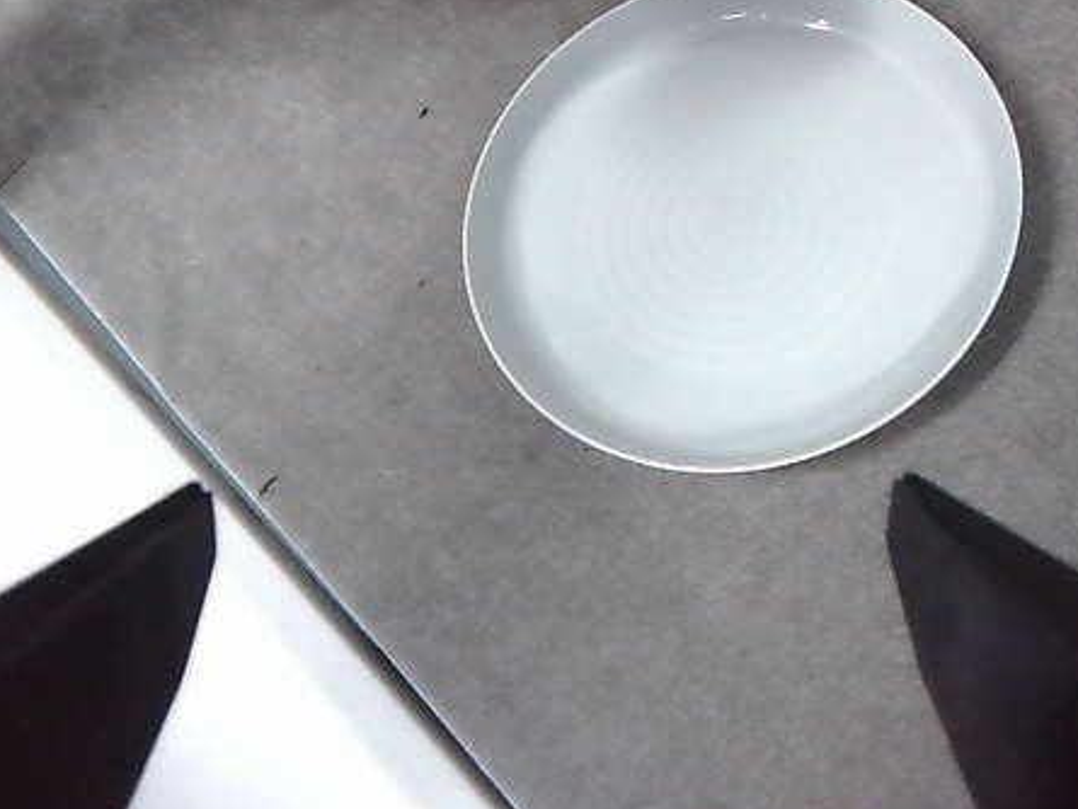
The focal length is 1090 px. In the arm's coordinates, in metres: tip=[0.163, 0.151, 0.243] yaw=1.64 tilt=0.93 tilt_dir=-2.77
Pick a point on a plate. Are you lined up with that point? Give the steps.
Plate: pixel (744, 219)
Where the gripper would land if lowered vertically: (841, 723)
Error right in the image ≈ -0.011 m
Error up in the image ≈ 0.158 m
Image right, in the arm's axes = (cos(yaw), sin(yaw)) = (cos(1.64), sin(1.64)) = (-0.069, 0.998)
Image up, in the arm's axes = (-sin(yaw), cos(yaw)) = (-0.998, -0.069)
Move = error right × image right + error up × image up = -0.011 × (-0.069, 0.998) + 0.158 × (-0.998, -0.069) = (-0.157, -0.022) m
New position = tip + move = (0.163, 0.151) + (-0.157, -0.022) = (0.006, 0.129) m
Length of the move = √((-0.157)² + (-0.022)²) = 0.159 m
Lined up (within 0.02 m)? 0.159 ≥ 0.02, so no
